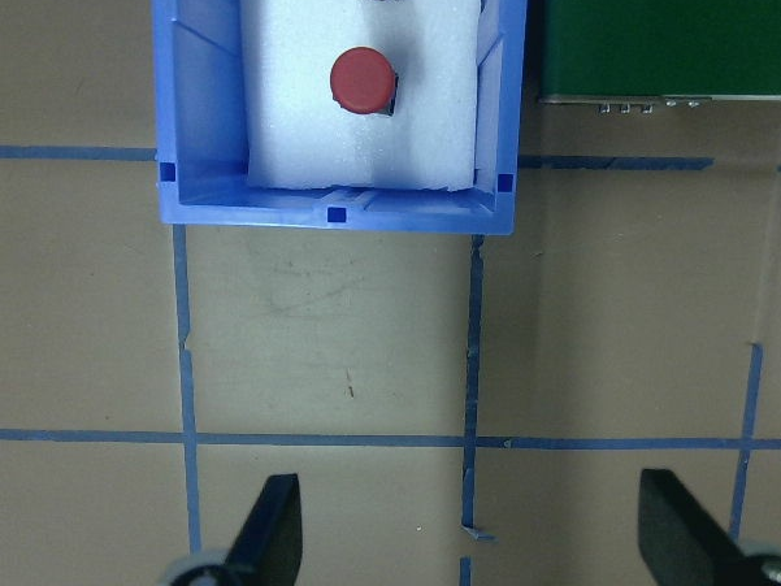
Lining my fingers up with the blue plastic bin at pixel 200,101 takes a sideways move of 14.3 cm to the left.
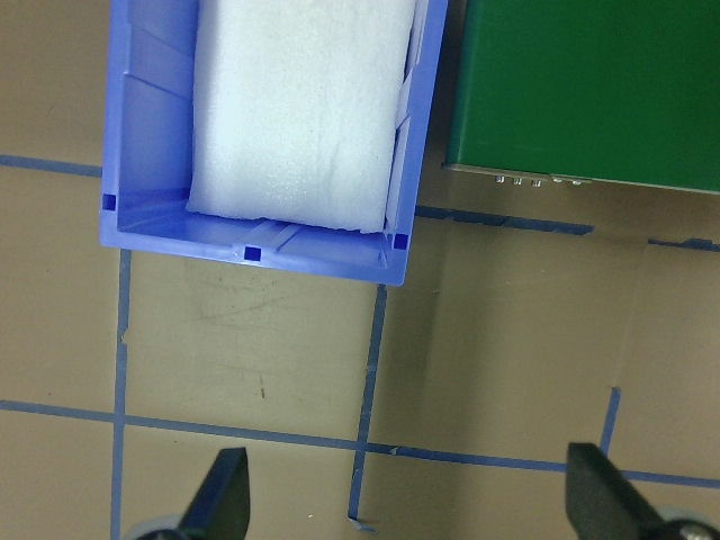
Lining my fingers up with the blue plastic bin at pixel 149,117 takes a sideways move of 15.9 cm to the left.
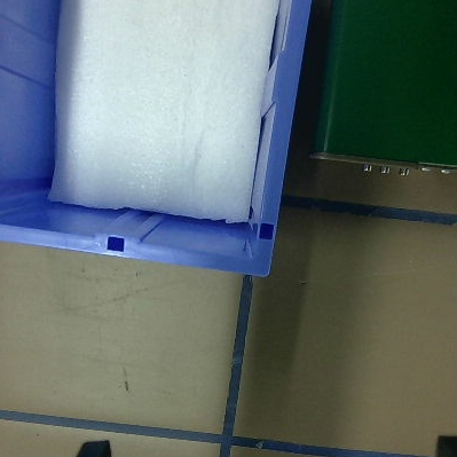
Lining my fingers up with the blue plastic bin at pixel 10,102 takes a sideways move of 16.0 cm to the left.
